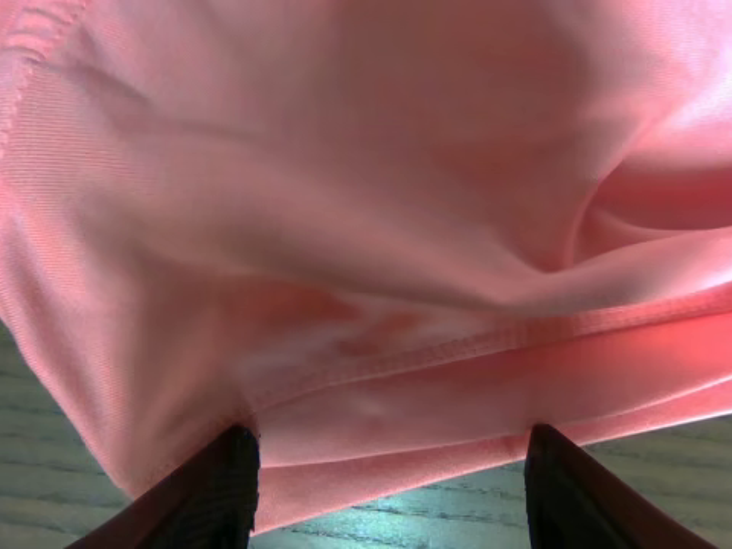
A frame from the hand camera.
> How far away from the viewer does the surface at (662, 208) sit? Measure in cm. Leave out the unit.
10
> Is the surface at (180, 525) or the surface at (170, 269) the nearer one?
surface at (180, 525)
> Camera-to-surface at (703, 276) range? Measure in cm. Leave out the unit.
10
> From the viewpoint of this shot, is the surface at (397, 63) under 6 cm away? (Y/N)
N.
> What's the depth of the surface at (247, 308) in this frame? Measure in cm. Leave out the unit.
9
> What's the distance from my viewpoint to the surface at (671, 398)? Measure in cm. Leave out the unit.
11
